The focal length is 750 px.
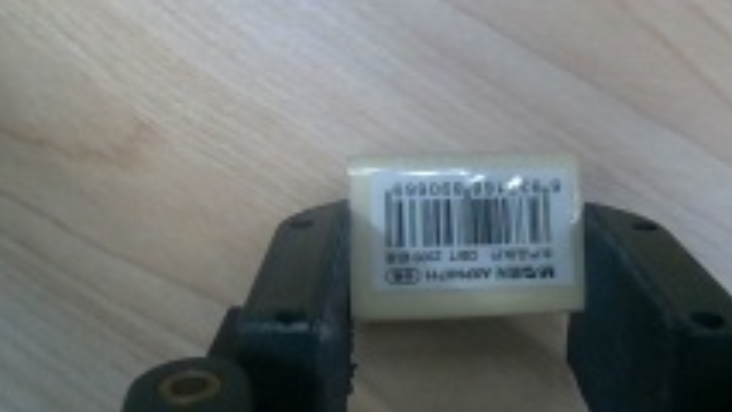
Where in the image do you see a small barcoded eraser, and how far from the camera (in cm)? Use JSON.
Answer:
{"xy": [462, 238], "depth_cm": 10.7}

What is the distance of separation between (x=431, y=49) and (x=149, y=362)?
0.07 metres

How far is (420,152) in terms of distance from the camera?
120 mm

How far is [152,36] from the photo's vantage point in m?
0.12

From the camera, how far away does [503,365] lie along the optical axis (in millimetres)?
113

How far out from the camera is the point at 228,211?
0.12 meters

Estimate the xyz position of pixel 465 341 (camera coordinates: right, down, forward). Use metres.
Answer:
(0.015, 0.021, 0.113)

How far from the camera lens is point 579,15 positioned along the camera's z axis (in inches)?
4.86

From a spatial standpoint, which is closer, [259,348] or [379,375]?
[259,348]

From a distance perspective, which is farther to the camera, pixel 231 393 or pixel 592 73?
pixel 592 73

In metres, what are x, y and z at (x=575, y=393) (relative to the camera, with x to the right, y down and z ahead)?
(0.032, 0.029, 0.111)

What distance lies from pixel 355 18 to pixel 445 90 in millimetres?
19

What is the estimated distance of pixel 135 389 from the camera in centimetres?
6.9

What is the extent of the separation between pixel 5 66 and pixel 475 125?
0.08 m

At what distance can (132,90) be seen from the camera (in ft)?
0.40

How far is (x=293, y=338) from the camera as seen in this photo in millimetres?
71

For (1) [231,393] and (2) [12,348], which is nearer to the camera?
(1) [231,393]

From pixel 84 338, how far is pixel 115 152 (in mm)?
30
